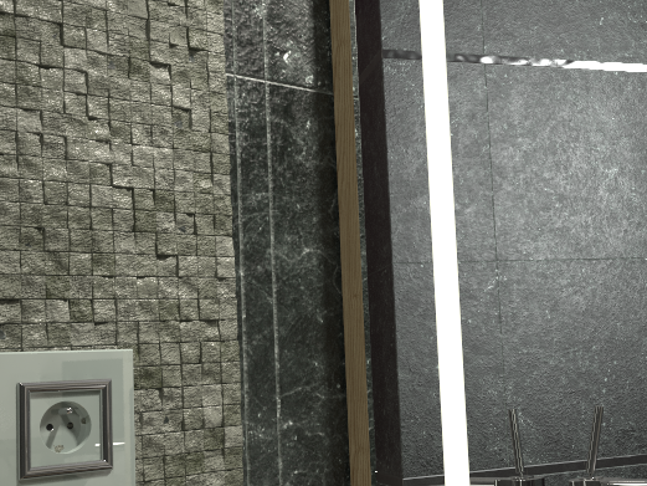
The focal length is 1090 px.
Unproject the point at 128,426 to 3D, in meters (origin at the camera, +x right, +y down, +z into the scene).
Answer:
(-0.17, 0.16, 1.01)

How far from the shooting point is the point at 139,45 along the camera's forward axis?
3.56 feet

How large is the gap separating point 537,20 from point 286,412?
0.61 m

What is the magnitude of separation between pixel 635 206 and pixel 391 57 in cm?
45

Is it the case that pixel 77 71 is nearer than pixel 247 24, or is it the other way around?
pixel 77 71

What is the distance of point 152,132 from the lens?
1082mm

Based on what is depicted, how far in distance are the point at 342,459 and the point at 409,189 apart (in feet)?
0.98

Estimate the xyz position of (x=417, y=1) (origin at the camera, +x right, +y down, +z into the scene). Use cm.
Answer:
(11, -28, 126)

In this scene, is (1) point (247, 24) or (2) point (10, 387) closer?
(2) point (10, 387)

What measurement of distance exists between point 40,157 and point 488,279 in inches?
20.0

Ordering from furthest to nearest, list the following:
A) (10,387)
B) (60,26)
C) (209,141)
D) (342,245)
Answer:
(342,245) > (209,141) > (60,26) > (10,387)

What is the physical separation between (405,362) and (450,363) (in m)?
0.07

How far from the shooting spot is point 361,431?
1151 millimetres

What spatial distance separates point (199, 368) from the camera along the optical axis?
1076 mm

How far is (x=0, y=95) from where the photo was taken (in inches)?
39.4

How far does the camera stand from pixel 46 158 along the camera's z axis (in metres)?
1.02

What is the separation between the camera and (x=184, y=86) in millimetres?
1108

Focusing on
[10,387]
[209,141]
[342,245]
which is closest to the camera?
[10,387]

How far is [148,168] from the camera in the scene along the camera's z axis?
1.07m

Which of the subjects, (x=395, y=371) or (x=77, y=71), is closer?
(x=77, y=71)

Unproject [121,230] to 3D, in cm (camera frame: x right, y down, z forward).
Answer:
(-18, -1, 105)

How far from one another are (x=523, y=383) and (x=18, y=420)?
1.88 feet

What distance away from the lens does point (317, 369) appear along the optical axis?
1161mm
